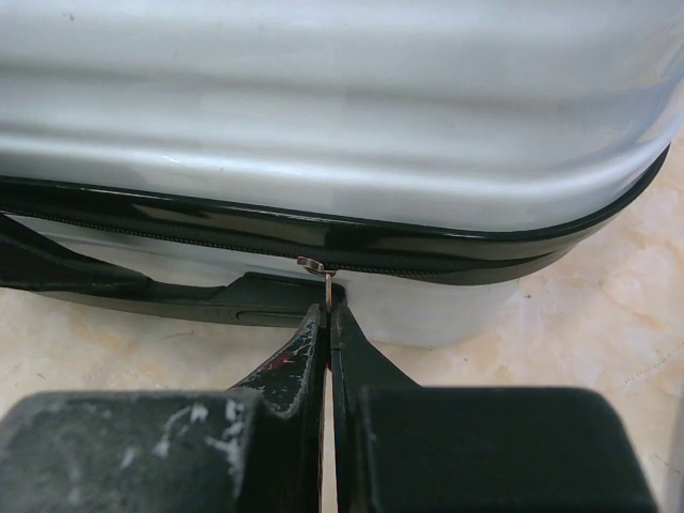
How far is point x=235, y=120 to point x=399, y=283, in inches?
Roughly 3.2 inches
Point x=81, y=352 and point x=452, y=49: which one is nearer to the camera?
Point x=452, y=49
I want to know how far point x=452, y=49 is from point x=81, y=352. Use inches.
Roughly 10.4 inches
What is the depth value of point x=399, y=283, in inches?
Roughly 5.9 inches
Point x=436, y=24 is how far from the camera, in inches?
Roughly 3.0 inches
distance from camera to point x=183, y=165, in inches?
Roughly 4.0 inches
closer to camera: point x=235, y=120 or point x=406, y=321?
Point x=235, y=120
